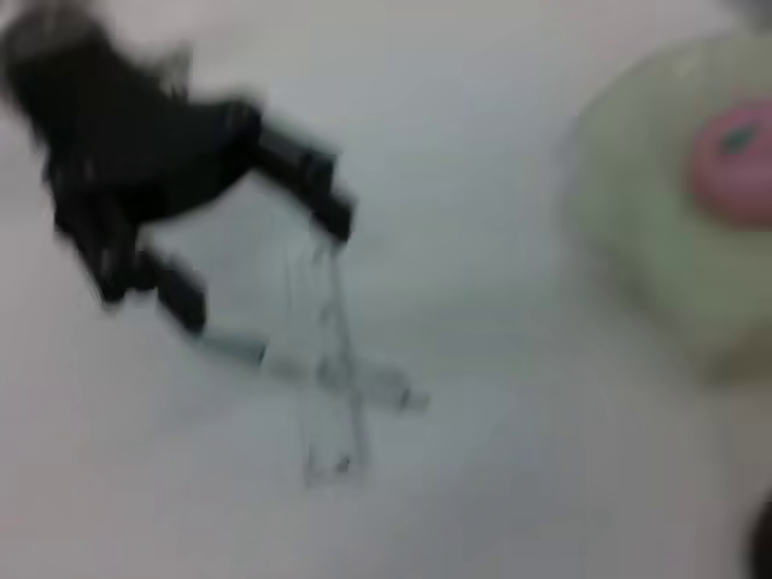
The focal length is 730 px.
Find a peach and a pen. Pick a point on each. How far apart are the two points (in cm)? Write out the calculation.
Peach: pixel (734, 164), depth ≈ 39.1 cm
Pen: pixel (380, 390), depth ≈ 38.1 cm
Gap across the image ≈ 22.2 cm
Depth gap = 39.1 - 38.1 = 1.0 cm
Distance = √(gap across the image² + depth gap²) = √(22.2² + 1.0²) = 22.2 cm
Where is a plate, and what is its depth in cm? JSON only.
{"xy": [653, 240], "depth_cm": 40.4}
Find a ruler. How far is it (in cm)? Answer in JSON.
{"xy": [323, 387], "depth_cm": 38.8}
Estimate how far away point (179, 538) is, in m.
0.35
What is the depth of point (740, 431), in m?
0.34
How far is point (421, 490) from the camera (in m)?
0.35
